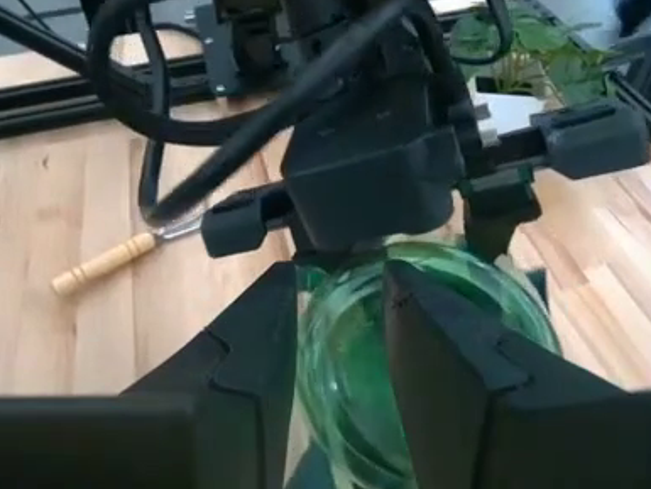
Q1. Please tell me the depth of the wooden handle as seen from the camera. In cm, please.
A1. 45.4

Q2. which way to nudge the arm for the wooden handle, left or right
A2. left

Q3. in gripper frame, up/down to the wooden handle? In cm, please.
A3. down by 17.8

